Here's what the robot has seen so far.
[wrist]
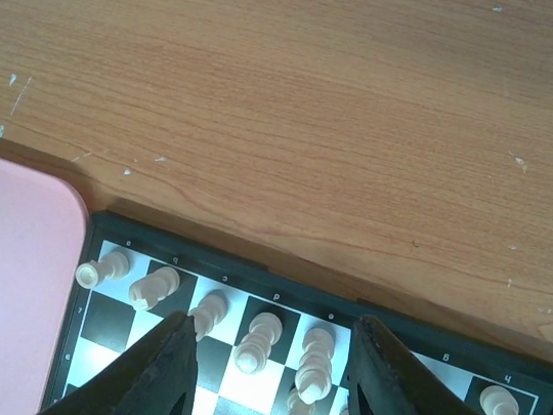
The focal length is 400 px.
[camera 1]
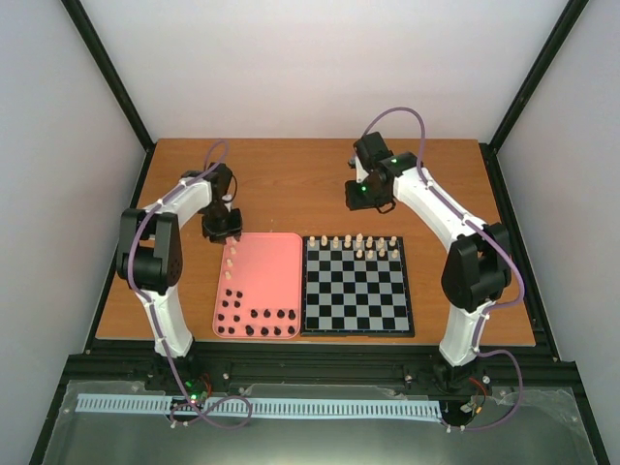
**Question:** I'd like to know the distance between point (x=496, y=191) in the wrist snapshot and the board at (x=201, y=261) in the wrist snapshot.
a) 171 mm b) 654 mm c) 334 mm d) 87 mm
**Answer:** a

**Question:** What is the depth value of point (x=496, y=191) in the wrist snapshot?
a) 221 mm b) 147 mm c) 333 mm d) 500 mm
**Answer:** a

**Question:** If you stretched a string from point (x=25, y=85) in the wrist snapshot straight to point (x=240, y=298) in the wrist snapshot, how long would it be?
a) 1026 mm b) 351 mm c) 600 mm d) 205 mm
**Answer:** d

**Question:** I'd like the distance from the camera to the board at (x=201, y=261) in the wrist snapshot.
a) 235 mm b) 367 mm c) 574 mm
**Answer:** a

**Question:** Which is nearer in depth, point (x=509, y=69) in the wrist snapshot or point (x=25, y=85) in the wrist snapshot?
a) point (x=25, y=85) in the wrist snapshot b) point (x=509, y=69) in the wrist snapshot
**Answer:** b

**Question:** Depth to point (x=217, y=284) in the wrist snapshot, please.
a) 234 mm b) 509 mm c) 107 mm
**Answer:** a

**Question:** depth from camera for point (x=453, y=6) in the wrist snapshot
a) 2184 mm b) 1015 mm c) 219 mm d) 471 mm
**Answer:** c

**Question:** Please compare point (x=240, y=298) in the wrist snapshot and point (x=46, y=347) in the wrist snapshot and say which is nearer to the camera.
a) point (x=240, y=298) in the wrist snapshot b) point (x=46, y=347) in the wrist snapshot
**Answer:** a

